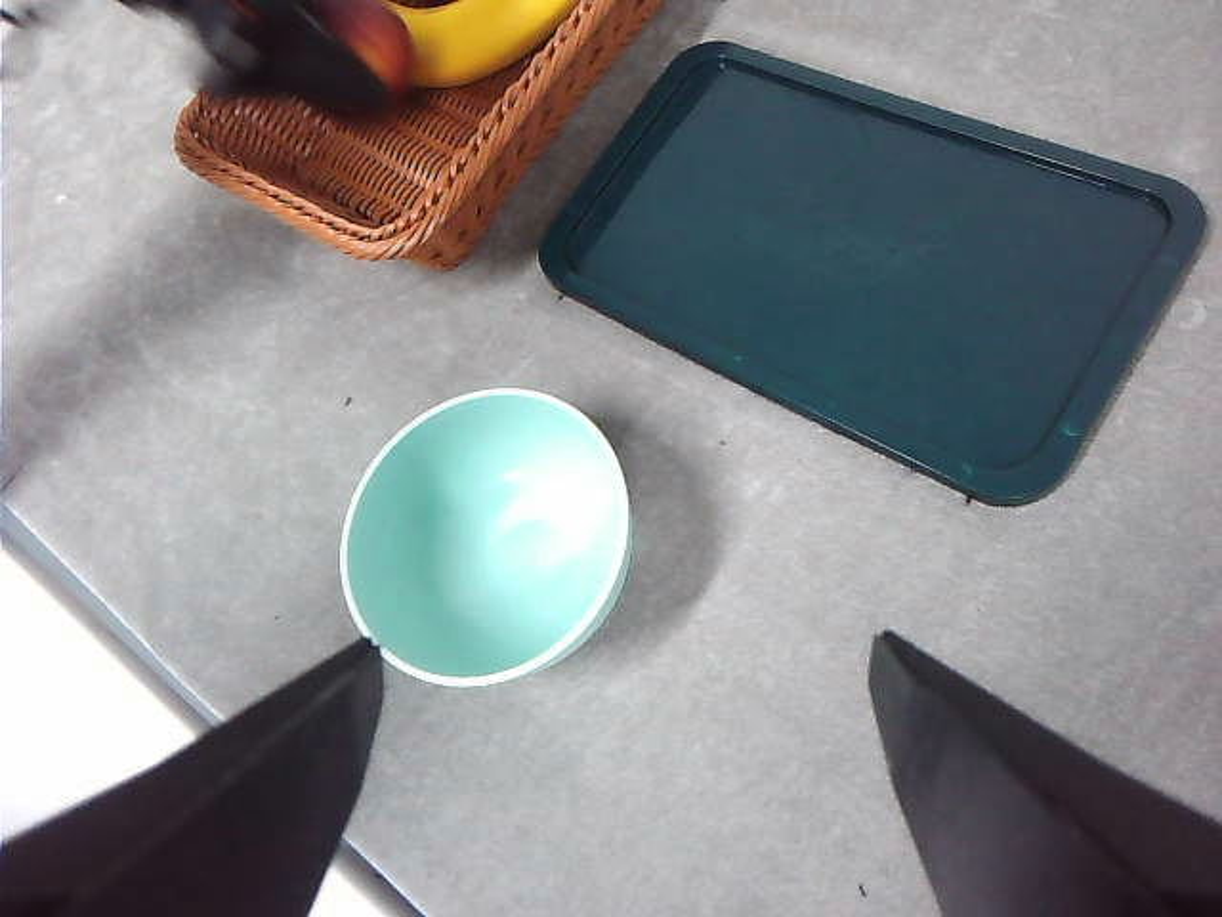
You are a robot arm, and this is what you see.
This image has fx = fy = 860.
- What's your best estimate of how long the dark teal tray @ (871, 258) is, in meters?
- 0.271 m
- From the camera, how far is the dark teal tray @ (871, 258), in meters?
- 0.391 m
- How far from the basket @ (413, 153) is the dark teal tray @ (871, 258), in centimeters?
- 26.4 cm
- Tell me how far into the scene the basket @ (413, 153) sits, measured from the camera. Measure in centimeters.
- 48.8 cm
